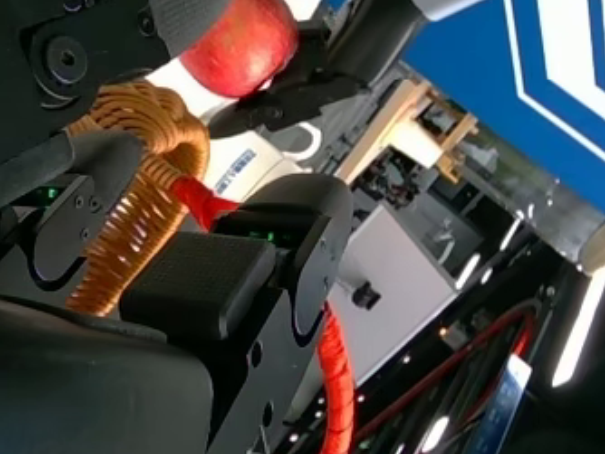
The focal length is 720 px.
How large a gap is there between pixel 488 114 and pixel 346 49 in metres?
0.868

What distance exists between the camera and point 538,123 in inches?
46.97

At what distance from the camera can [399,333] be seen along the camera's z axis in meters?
1.748

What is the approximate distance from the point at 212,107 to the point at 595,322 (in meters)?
4.595

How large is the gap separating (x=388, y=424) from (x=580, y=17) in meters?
4.775

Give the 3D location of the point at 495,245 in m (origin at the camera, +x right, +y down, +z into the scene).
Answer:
(1.476, 0.129, 5.797)

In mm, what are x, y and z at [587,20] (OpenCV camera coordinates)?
(405, -297, 1053)

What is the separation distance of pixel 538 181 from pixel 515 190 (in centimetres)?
6.2

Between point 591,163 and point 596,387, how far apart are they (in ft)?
11.213

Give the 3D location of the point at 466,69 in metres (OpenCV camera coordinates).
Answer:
(0.266, -0.261, 1.198)

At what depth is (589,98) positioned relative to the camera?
112.6cm

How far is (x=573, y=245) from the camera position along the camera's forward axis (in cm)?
156.6

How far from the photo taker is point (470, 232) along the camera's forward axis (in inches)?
229.57

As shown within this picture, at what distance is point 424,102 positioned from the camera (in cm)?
142.9

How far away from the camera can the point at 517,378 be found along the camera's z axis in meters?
4.721

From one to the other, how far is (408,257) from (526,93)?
0.604 m

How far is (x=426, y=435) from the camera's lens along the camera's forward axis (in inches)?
198.44

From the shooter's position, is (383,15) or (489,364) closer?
(383,15)

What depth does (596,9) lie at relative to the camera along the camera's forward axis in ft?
3.401
